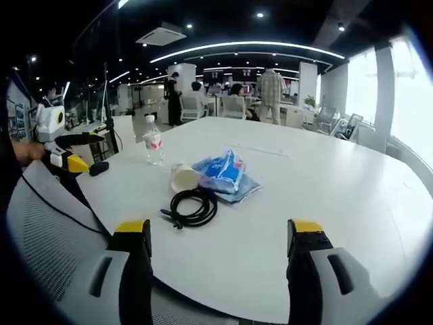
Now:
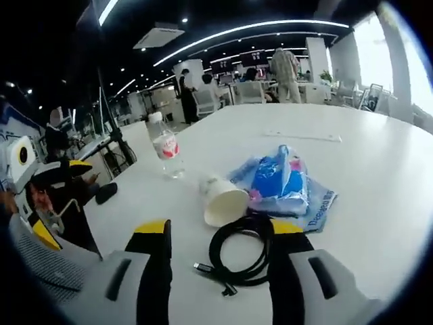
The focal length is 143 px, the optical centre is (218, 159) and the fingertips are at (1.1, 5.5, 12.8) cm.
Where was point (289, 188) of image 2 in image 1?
[224, 174]
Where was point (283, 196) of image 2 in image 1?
[219, 178]
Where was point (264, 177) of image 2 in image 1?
[213, 168]
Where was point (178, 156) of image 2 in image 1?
[160, 149]
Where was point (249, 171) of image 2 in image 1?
[206, 165]
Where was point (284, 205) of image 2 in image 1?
[220, 185]
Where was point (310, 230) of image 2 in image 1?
[234, 201]
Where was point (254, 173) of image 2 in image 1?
[208, 166]
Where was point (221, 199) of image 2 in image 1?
[182, 174]
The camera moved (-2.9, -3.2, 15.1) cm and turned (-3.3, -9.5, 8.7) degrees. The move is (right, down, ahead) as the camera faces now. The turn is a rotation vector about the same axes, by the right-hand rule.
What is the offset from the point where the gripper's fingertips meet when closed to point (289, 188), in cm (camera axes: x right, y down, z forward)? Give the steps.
Same point in image 1: (224, 174)
Lens distortion: too large to triangulate
Depth ≈ 19.3 cm
Right of the camera ≈ 10.5 cm
Down from the camera ≈ 4.3 cm
From the fingertips = (right, down, depth) - fingertips = (10.5, 4.3, 19.3) - (1.1, 5.5, 12.8) = (9.4, -1.2, 6.5) cm
Between the fingers? no
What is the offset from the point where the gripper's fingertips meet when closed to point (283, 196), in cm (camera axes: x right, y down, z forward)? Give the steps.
Same point in image 1: (219, 178)
Lens distortion: too large to triangulate
Depth ≈ 18.4 cm
Right of the camera ≈ 9.2 cm
Down from the camera ≈ 5.3 cm
From the fingertips = (right, down, depth) - fingertips = (9.2, 5.3, 18.4) - (1.1, 5.5, 12.8) = (8.1, -0.2, 5.6) cm
Between the fingers? no
